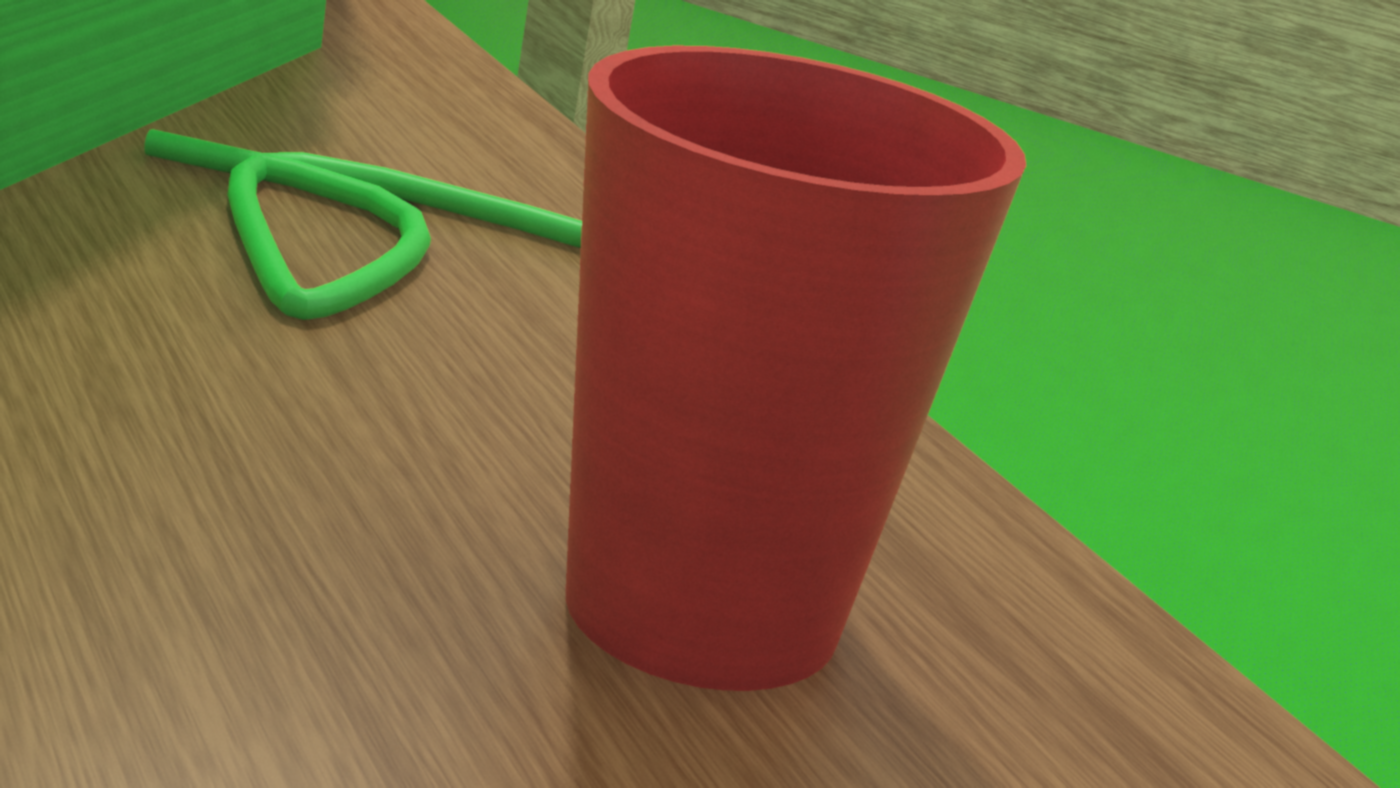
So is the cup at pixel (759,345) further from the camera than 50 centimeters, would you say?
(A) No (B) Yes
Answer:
A
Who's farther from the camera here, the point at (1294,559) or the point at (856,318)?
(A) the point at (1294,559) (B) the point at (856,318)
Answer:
A
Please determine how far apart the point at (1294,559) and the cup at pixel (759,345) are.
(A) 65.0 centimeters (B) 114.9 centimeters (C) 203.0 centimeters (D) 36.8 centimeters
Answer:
C
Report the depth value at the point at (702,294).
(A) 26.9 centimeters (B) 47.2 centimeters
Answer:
A
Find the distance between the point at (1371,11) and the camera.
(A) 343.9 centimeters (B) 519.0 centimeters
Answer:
A
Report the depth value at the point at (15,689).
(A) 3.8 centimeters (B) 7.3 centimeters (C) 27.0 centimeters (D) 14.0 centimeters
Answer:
C
